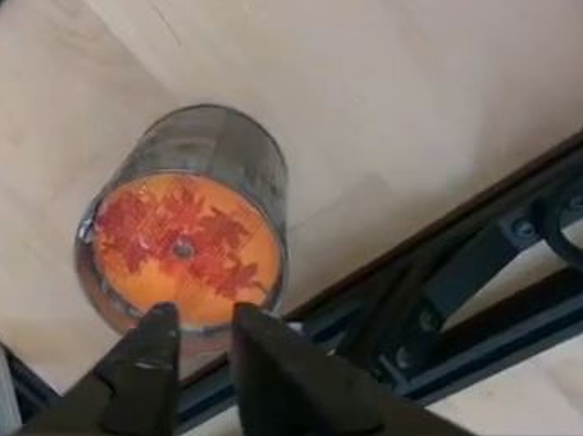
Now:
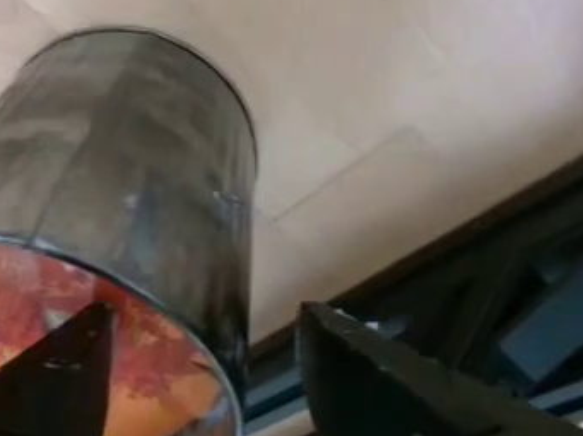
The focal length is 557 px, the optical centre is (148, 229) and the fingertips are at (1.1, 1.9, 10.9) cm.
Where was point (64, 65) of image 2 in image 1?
[192, 119]
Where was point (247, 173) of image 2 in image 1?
[284, 185]
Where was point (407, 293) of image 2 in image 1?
[372, 280]
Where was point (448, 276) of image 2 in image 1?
[398, 265]
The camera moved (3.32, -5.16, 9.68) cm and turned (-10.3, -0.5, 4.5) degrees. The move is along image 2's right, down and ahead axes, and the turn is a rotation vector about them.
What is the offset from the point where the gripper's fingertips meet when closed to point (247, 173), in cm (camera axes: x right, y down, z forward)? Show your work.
Same point in image 1: (284, 185)
Lens distortion: small
Corrected for the turn = (284, 185) rotated by (10.3, 0.5, -4.5) degrees = (286, 70)
Disparity in y = 70 - 173 = -103 px
Pixels from centre = 70 - 229 = -159 px
Depth = (focal length · move down - pixels from centre · move ahead) / disparity = (557 · (-5.16) - (-159) · 9.68) / (-103) = (-2874.12 - (-1539.12)) / (-103) = -1335 / (-103) = 13.0 cm
Right of the camera = (x - centre x) · depth / focal length = (247 - 148) · 13.0 / 557 = 2.3 cm
Down from the camera = (y - centre y) · depth / focal length = (173 - 229) · 13.0 / 557 = -1.3 cm
Offset = (right, down, depth) - fingertips = (2.3, -1.3, 13.0) - (1.1, 1.9, 10.9) = (1.2, -3.2, 2.1) cm
Would closing now pinch that exact spot? no
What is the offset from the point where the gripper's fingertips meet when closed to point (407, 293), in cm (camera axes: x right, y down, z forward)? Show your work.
Same point in image 1: (372, 280)
Lens distortion: small
Corrected for the turn = (372, 280) rotated by (10.3, 0.5, -4.5) degrees = (378, 162)
Disparity in y = 162 - 293 = -131 px
Pixels from centre = 162 - 229 = -67 px
Depth = (focal length · move down - pixels from centre · move ahead) / disparity = (557 · (-5.16) - (-67) · 9.68) / (-131) = (-2874.12 - (-648.56)) / (-131) = -2225.56 / (-131) = 17.0 cm
Right of the camera = (x - centre x) · depth / focal length = (407 - 148) · 17.0 / 557 = 7.9 cm
Down from the camera = (y - centre y) · depth / focal length = (293 - 229) · 17.0 / 557 = 2.0 cm
Offset = (right, down, depth) - fingertips = (7.9, 2.0, 17.0) - (1.1, 1.9, 10.9) = (6.8, 0.1, 6.1) cm
Would closing now pinch that exact spot? no
